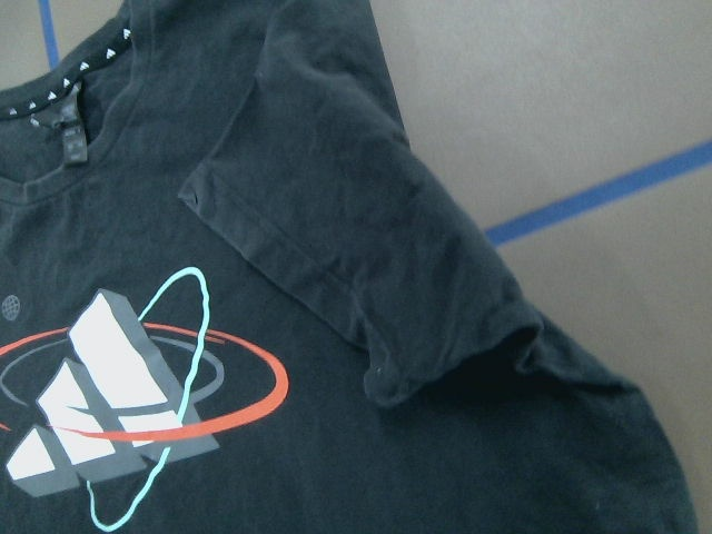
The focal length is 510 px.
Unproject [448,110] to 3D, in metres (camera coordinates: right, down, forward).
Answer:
(0.047, -0.079, 0.263)

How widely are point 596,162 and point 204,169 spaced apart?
0.698 ft

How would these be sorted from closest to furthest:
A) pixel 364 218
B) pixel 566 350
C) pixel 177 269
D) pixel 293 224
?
pixel 566 350 → pixel 364 218 → pixel 293 224 → pixel 177 269

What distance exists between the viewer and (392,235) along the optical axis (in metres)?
0.235

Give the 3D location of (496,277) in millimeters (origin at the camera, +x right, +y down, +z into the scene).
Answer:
(57, 5, 209)

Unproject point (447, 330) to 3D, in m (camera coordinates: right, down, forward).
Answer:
(0.038, 0.027, 0.215)

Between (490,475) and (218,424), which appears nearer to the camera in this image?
(490,475)

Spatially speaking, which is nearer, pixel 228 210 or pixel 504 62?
pixel 504 62

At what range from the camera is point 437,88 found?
10.52 inches

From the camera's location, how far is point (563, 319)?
0.763 ft

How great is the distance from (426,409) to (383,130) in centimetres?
13.2

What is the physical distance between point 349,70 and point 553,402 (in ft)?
0.606

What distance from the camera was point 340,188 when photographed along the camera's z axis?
255mm

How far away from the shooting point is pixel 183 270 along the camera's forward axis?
0.998 ft

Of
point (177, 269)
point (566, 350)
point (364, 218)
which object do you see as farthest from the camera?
point (177, 269)

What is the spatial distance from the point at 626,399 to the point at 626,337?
0.087 ft

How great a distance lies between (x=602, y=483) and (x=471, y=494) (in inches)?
2.20

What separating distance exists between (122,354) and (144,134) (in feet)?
0.454

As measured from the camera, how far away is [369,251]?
0.810 ft

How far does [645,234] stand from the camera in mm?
225

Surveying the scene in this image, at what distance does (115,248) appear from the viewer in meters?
0.325

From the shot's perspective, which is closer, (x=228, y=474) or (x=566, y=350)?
(x=566, y=350)

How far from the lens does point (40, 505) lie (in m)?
0.320
